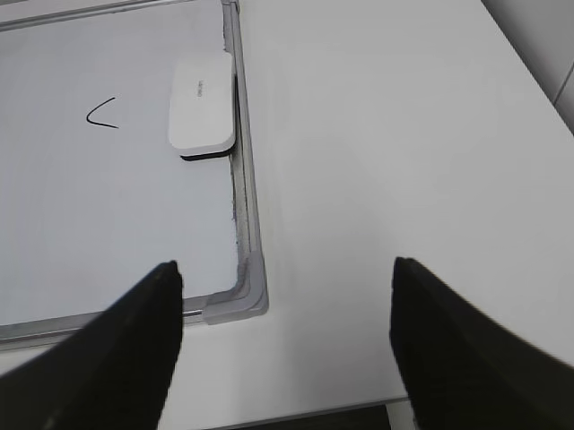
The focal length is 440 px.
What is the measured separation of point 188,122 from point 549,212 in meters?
0.328

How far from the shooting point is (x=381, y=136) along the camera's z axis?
17.04 inches

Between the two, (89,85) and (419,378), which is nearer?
(419,378)

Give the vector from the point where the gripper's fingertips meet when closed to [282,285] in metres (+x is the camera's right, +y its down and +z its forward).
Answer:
(-0.004, 0.044, 0.233)

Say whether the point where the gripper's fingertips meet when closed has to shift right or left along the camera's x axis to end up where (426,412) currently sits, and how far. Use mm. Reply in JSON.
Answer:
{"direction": "right", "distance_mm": 31}

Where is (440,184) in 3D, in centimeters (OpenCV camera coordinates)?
(13.6, -1.2, 39.5)

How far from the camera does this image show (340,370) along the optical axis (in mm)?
314

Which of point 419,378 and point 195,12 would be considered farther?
point 195,12

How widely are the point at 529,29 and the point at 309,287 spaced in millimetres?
389

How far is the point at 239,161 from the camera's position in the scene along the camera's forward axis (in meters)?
0.416

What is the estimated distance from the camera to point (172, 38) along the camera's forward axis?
1.780ft

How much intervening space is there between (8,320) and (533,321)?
397 millimetres

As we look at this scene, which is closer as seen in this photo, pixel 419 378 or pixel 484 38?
pixel 419 378

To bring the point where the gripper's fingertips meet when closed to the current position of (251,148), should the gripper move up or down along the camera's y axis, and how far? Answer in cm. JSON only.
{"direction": "up", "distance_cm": 7.6}

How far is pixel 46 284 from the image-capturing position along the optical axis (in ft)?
1.192

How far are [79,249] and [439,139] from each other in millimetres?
342

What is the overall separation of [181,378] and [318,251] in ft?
0.467

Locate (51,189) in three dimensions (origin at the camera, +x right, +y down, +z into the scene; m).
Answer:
(-0.226, -0.009, 0.422)

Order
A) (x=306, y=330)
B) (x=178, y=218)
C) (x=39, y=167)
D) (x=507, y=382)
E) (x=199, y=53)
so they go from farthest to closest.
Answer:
(x=199, y=53)
(x=39, y=167)
(x=178, y=218)
(x=306, y=330)
(x=507, y=382)

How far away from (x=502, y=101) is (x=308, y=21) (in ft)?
0.815

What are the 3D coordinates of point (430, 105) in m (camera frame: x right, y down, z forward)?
(0.145, -0.096, 0.451)

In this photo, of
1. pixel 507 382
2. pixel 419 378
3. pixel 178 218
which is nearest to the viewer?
pixel 507 382

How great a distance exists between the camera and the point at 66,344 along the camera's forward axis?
80 millimetres

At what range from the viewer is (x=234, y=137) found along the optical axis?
0.418 meters

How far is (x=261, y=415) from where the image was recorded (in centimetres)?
30.2

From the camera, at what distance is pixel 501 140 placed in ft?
1.366

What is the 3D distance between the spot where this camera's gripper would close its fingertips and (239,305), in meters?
0.219
